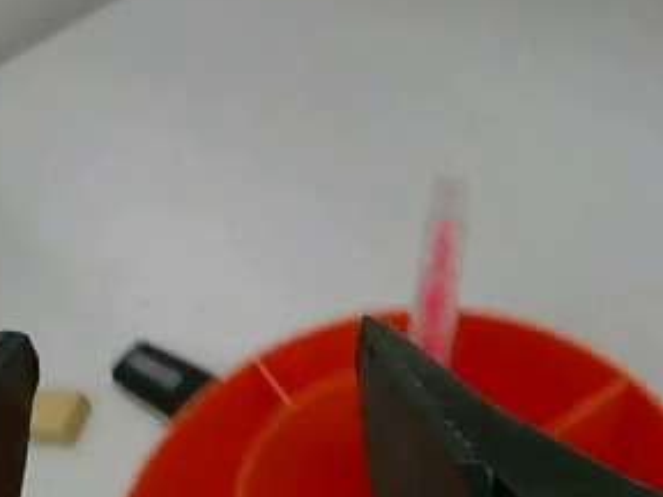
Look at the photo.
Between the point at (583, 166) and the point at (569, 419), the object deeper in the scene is the point at (583, 166).
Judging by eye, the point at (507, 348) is 26.3 cm from the camera.
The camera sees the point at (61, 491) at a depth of 36.9 cm.
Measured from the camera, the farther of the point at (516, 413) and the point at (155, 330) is the point at (155, 330).
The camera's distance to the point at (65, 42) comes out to 68.8 cm.
